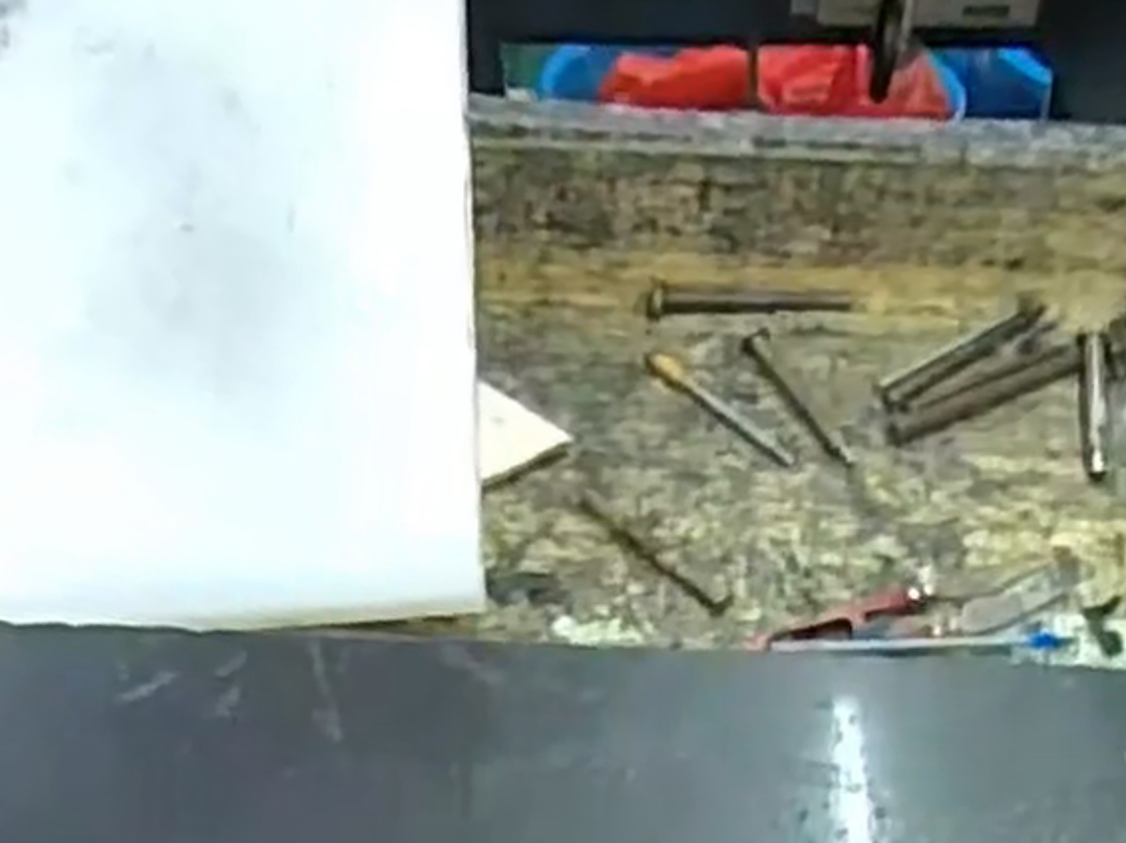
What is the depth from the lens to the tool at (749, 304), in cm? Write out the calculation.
Edge pixels: (644, 302), (849, 294)
Physical span across the line of sight ≈ 8.6 cm
Span in the image = √((849 - 644)² + (302 - 294)²) = 205 px
Focal length ≈ 1430 px
Depth = focal length · physical span / span in the image = 1430 · 8.6 / 205 = 60.0 cm
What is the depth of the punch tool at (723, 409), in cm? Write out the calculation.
Edge pixels: (648, 354), (790, 467)
Physical span across the line of sight ≈ 7.1 cm
Span in the image = √((790 - 648)² + (467 - 354)²) = 181 px
Depth = focal length · physical span / span in the image = 1430 · 7.1 / 181 = 56.1 cm
